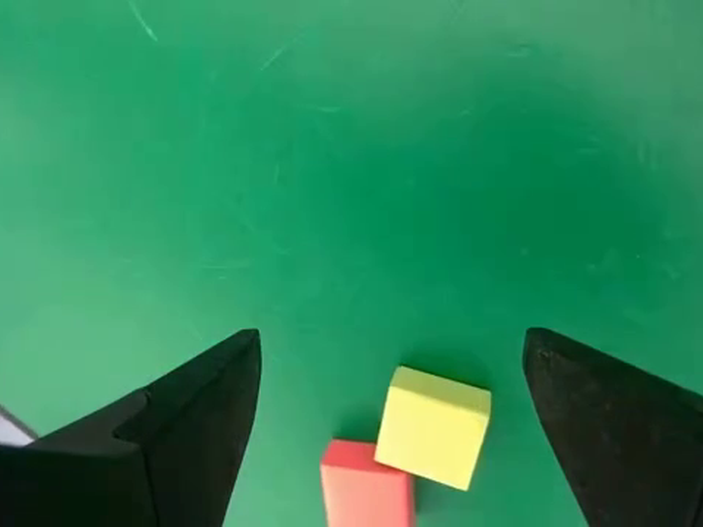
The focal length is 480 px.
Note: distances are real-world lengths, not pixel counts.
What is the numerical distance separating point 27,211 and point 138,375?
81 millimetres

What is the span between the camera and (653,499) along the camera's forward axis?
6.7cm

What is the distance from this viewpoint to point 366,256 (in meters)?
0.152

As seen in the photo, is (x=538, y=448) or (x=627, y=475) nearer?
(x=627, y=475)

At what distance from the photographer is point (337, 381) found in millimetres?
170

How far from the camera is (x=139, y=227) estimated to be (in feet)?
0.573

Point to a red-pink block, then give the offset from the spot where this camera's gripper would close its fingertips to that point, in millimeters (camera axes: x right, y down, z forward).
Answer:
(366, 480), offset (-4, 56, 54)

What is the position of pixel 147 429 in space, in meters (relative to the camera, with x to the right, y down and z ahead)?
(-0.027, 0.022, 0.061)

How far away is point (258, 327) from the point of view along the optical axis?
17.3 cm

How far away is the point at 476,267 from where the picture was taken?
0.142m

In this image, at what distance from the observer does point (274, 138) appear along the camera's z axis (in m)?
0.148

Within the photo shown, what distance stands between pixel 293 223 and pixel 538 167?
0.076 meters

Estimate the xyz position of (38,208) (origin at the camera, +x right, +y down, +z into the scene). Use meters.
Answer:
(-0.126, -0.022, 0.187)

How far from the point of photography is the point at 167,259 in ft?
0.576

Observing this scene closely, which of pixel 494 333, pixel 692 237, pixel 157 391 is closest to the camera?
pixel 157 391

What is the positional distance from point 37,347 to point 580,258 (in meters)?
0.227

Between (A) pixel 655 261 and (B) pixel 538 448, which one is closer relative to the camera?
(A) pixel 655 261

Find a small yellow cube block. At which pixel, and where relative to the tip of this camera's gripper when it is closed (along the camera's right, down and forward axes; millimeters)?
(432, 425), offset (16, 31, 38)
